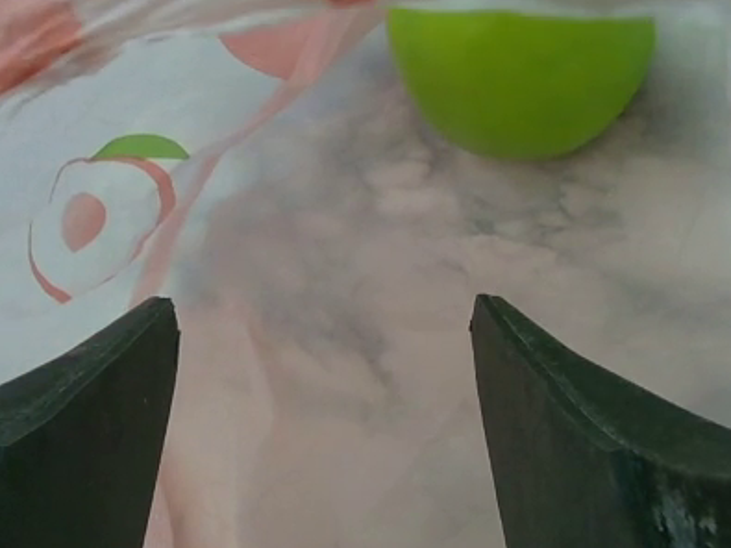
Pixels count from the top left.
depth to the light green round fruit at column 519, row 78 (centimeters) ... 20.0
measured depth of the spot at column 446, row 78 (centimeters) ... 20.7
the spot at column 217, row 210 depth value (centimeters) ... 32.1
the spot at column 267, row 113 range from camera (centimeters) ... 32.4
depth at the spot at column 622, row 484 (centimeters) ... 7.0
